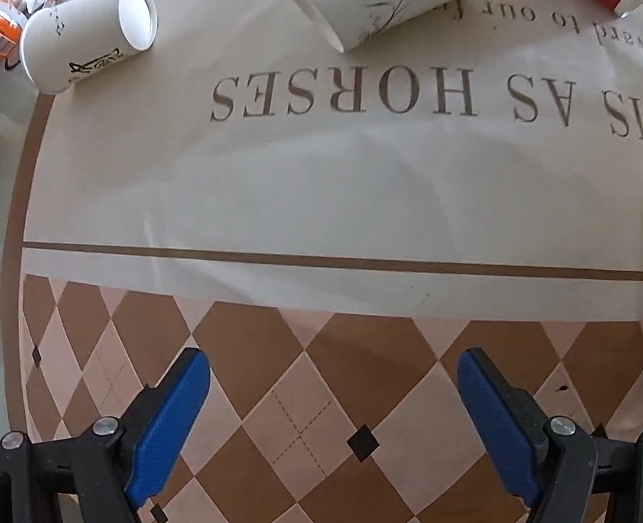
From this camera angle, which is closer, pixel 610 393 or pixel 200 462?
pixel 610 393

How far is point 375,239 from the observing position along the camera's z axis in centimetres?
16.3

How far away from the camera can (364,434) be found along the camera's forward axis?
15.6 centimetres

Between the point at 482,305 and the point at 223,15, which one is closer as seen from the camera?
the point at 482,305

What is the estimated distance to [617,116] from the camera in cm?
13.8

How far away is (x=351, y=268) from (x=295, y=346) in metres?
0.04

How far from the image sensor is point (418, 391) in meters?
0.15

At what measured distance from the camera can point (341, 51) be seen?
6.81 inches

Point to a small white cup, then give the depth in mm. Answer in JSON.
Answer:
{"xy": [87, 34], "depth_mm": 166}

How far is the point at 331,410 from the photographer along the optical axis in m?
0.16

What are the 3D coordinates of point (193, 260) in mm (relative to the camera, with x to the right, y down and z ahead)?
(-67, 0, 182)

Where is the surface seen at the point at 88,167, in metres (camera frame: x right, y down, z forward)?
(-0.162, -0.063, 0.207)

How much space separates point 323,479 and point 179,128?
20.8 centimetres

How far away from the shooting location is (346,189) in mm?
168

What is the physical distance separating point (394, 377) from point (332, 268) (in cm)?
5.7

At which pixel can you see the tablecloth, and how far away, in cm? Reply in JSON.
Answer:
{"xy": [328, 181], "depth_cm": 17.0}

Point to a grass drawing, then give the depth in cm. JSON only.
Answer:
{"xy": [390, 13], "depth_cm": 13.9}

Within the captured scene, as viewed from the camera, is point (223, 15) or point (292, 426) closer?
point (292, 426)

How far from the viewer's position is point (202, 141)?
187 mm

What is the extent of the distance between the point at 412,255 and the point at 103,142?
0.694 ft
